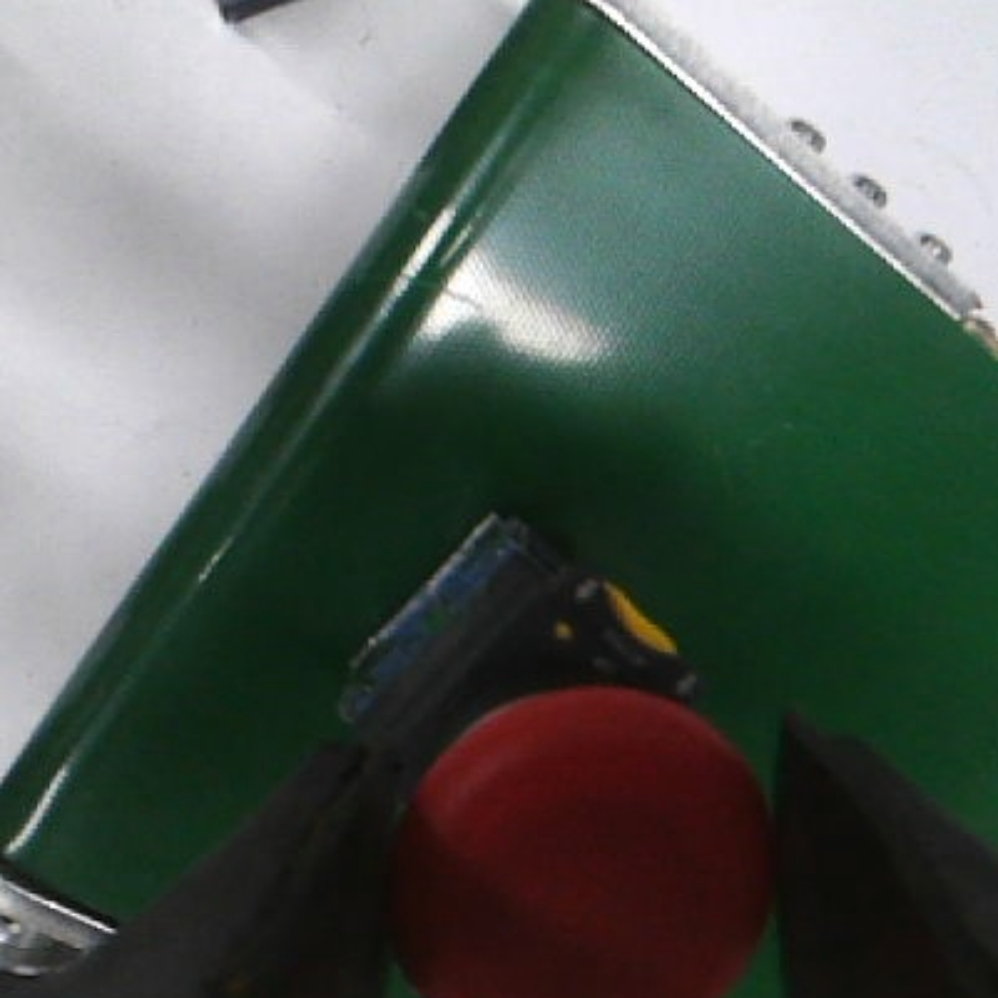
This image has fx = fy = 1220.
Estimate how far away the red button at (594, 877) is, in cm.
12.0
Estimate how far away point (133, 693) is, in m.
0.177
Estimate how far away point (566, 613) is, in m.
0.153
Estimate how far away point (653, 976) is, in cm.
11.9
